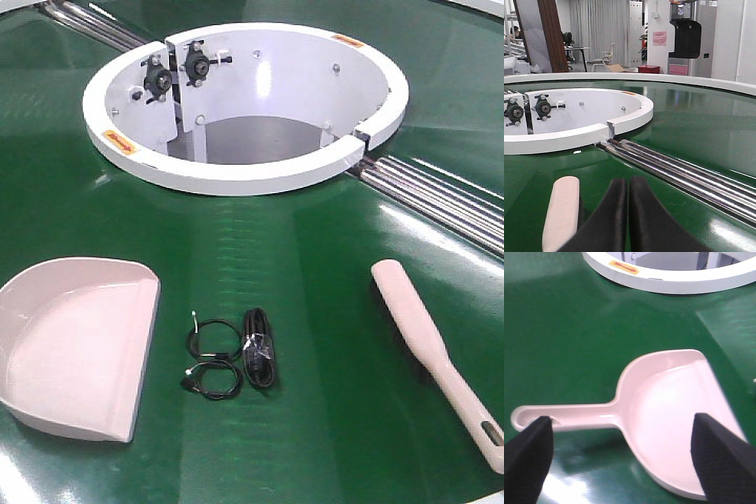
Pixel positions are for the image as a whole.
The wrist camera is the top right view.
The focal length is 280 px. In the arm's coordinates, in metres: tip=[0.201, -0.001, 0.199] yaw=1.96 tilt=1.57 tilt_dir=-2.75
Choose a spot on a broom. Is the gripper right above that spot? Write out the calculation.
Broom: at (560, 218)
Spot straight below the gripper: (626, 197)
Gap right in the image ≈ -0.072 m
Gap up in the image ≈ 0.158 m, after correcting for the viewing angle (in raw pixels, the point is below the landing spot)
Image right, in the arm's axes = (cos(yaw), sin(yaw)) = (cos(1.96), sin(1.96)) = (-0.379, 0.925)
Image up, in the arm's axes = (-sin(yaw), cos(yaw)) = (-0.925, -0.379)
Move = gap right * image right + gap up * image up = -0.072 * (-0.379, 0.925) + 0.158 * (-0.925, -0.379) = (-0.119, -0.126) m
Target = tip + move = (0.201, -0.001) + (-0.119, -0.126) = (0.082, -0.127) m
Length of the move = sqrt((-0.119)^2 + (-0.126)^2) = 0.173 m
Lined up (within 0.02 m)? 0.173 >= 0.02, so no
